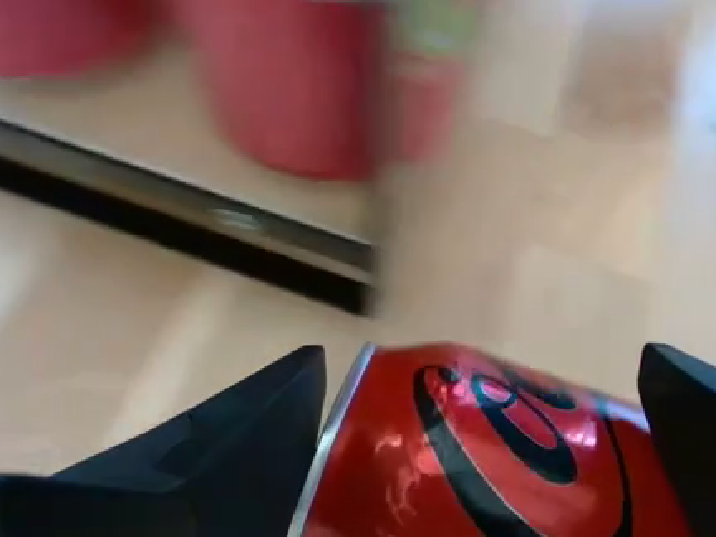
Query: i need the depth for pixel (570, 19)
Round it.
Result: 21 cm.
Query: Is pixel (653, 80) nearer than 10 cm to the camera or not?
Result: No.
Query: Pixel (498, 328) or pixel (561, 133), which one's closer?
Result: Pixel (498, 328).
